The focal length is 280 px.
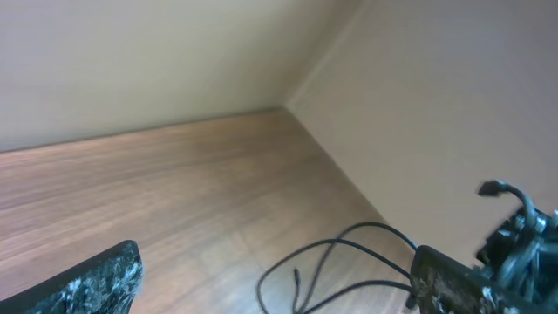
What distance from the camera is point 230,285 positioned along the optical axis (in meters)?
0.48

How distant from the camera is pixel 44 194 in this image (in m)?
0.42

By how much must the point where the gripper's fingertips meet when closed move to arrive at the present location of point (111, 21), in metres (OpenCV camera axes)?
(-0.235, -0.225, 0.297)

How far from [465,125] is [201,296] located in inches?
28.01

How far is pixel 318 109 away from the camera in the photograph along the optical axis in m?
0.94

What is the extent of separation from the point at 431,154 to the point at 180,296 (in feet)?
2.27

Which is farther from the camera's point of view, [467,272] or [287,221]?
[287,221]

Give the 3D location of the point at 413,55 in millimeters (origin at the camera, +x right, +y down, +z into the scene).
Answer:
(355, -271, 743)

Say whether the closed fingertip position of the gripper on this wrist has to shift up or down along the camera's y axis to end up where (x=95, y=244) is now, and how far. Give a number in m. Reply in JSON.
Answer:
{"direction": "down", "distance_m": 0.095}

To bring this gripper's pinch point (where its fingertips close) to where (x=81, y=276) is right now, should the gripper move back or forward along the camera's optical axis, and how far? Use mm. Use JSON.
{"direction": "back", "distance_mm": 28}

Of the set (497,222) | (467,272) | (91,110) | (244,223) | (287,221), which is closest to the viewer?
(467,272)

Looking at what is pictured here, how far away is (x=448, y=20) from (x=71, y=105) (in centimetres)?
82.6

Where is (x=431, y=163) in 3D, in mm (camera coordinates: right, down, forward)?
(413, 15, 767)

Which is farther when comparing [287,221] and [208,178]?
[287,221]

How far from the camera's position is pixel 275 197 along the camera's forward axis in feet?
2.23

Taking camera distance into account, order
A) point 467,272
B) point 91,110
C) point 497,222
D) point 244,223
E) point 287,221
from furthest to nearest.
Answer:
point 497,222 → point 287,221 → point 244,223 → point 91,110 → point 467,272

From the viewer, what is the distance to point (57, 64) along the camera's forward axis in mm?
388

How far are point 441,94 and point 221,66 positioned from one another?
21.84 inches

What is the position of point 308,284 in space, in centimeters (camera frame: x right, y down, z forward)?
(5.8, 25.7, 57.1)

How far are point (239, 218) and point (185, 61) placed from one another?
32.9cm

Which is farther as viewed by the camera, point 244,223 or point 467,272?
point 244,223

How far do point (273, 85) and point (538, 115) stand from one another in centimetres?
64.2

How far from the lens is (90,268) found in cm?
7.1

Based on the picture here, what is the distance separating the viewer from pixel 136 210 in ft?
1.57

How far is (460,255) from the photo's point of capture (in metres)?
0.77

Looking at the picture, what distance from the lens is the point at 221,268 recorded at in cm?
49.5

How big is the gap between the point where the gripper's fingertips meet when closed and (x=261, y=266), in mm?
479
